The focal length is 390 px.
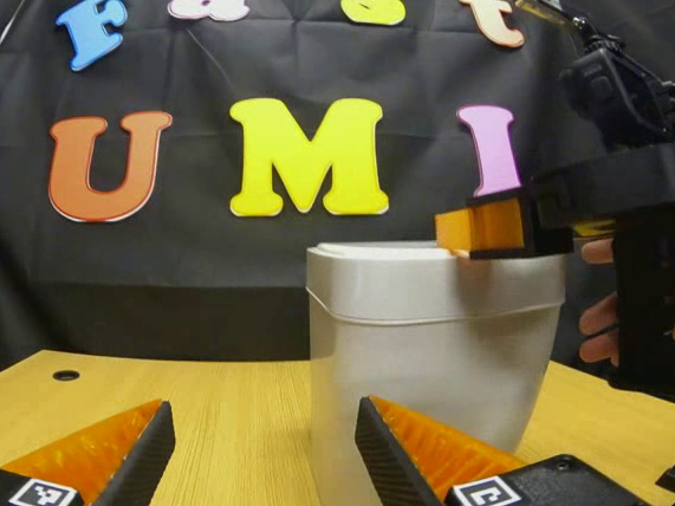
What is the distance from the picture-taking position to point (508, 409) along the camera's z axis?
0.26m

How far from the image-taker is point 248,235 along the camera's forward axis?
76.6 cm

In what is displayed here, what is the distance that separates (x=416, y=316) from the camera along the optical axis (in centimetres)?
23.0

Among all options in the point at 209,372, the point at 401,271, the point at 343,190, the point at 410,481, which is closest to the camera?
the point at 410,481

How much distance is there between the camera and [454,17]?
0.84m

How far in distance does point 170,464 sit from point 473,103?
101.0cm

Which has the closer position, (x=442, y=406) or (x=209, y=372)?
(x=442, y=406)

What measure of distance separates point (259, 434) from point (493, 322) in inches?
14.08

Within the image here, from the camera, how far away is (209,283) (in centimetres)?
73.8

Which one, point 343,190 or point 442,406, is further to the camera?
point 343,190

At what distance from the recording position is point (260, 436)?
433 millimetres

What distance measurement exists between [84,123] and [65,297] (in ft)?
1.52

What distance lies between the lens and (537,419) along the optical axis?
0.42 meters

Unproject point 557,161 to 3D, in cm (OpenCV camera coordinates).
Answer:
(59.9, -26.7, 86.3)

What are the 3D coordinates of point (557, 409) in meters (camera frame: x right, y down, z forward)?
(0.327, 0.249, 0.434)

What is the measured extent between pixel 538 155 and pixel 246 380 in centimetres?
90.7

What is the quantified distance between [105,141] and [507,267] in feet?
2.75

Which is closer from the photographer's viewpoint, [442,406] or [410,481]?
[410,481]

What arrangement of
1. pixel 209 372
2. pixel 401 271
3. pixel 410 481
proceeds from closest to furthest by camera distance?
pixel 410 481 < pixel 401 271 < pixel 209 372

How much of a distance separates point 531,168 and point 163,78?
937 mm

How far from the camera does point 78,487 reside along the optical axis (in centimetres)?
6.4

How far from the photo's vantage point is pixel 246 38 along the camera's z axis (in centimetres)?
76.3

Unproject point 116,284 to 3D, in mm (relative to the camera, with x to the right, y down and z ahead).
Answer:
(-462, 78, 696)
